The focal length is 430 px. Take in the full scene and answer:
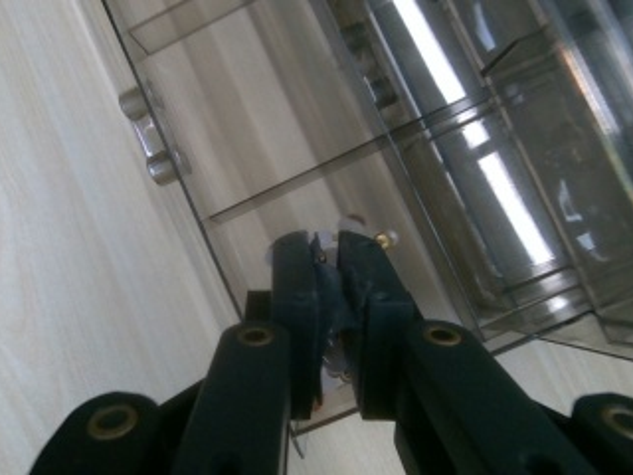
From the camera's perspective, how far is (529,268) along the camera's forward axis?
7.74 inches

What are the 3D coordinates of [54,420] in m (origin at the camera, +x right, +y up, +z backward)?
(-0.111, -0.077, -0.171)

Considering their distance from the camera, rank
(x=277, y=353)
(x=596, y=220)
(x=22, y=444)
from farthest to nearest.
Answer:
(x=22, y=444), (x=596, y=220), (x=277, y=353)

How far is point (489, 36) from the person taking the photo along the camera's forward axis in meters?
0.115

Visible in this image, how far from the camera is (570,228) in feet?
0.385

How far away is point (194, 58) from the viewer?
0.188 m

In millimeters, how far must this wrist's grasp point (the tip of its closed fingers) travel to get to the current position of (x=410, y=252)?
89

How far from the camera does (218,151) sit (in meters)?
0.187

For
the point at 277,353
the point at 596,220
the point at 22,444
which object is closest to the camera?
the point at 277,353

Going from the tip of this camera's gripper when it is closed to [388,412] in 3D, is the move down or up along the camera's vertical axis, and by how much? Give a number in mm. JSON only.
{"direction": "down", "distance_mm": 25}

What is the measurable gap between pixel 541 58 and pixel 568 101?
0.040 ft

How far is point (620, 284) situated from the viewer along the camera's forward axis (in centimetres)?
10.8

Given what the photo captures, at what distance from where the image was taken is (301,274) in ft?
0.293

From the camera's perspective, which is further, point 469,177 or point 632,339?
point 469,177

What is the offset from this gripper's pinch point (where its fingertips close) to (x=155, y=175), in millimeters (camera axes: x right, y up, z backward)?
(-55, 30, -30)

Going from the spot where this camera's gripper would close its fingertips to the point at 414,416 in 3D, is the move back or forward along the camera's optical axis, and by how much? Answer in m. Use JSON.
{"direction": "back", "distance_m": 0.040}

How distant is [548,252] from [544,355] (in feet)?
0.148

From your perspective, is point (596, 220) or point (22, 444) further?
point (22, 444)

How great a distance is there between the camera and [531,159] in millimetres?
122

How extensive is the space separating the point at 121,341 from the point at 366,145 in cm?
13.6

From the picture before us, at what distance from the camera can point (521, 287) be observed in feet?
0.642

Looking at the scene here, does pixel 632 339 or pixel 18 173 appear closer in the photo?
pixel 632 339

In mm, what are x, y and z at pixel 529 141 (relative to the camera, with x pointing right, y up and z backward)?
(56, 26, -119)

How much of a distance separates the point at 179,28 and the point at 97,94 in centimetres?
4.7

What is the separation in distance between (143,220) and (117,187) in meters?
0.019

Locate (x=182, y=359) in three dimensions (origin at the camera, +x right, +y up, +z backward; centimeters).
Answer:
(-5.7, -5.2, -17.8)

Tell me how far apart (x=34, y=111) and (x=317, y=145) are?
4.99 inches
